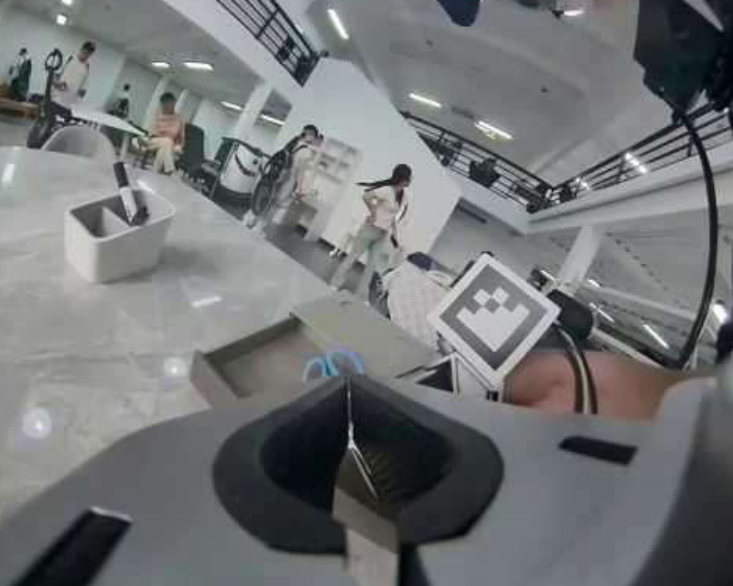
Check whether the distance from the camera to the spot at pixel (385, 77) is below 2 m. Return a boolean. False
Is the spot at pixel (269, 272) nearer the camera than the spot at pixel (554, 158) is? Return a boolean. True
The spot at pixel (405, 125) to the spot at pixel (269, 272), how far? ~4.00 m
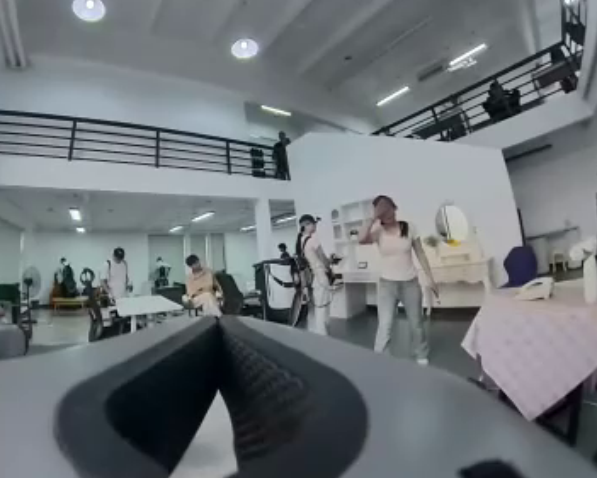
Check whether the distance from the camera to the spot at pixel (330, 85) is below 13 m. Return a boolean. True
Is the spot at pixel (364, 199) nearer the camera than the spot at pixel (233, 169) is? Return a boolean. True
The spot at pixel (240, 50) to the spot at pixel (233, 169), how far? ~2.27 m
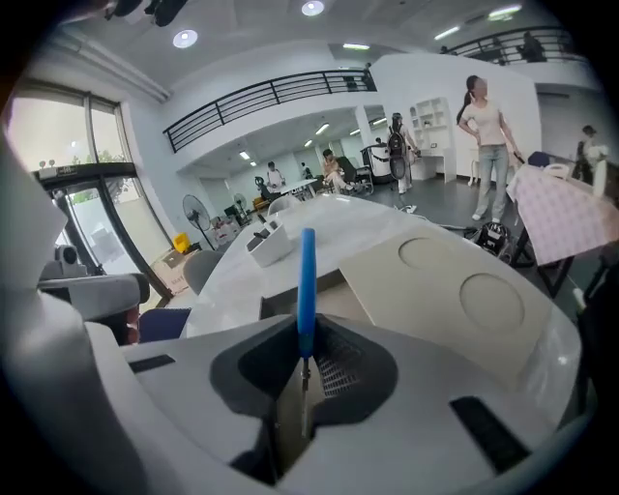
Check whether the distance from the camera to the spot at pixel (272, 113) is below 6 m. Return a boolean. True
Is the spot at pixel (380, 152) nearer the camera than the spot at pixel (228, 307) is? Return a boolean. False
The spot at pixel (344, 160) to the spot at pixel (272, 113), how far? ~2.18 m
